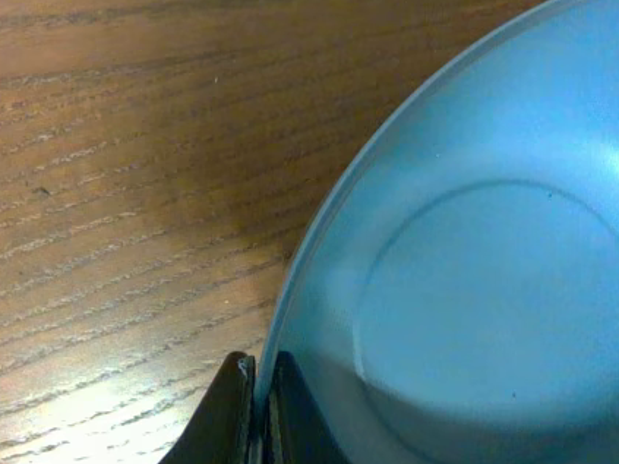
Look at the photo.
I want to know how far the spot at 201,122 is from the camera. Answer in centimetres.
Roughly 13.5cm.
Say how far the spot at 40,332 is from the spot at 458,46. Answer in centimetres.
About 15.1cm apart.
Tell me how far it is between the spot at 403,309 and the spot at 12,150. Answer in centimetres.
I'd say 12.1cm.
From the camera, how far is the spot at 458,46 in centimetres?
Close to 14.5cm.
